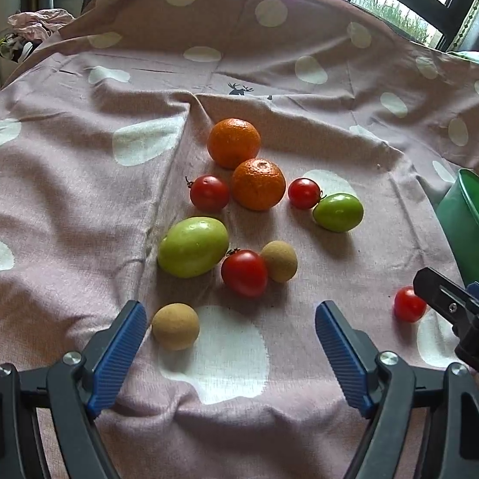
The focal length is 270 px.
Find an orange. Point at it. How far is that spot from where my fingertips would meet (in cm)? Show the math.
Where the fingertips would meet: at (233, 304), depth ≈ 13.1 cm
Orange: at (234, 140), depth ≈ 21.4 cm
Forward = object depth - fingertip depth = 21.4 - 13.1 = 8.3 cm
Right of the fingertips ≈ 0.0 cm
Down from the fingertips ≈ -11.5 cm
Total distance = √(forward² + right² + down²) = √(8.3² + 0.0² + (-11.5)²) = 14.2 cm
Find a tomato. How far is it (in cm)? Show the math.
Location: (244, 269)
Edges: (221, 273), (267, 273)
Size in pixels = 267 - 221 = 46 px
True size ≈ 2.8 cm
Depth = focal length · true size / size in pixels = 270 · 2.8 / 46 = 16.4 cm
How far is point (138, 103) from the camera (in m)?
0.23
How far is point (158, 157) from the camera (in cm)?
18.8
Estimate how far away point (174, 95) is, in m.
0.23
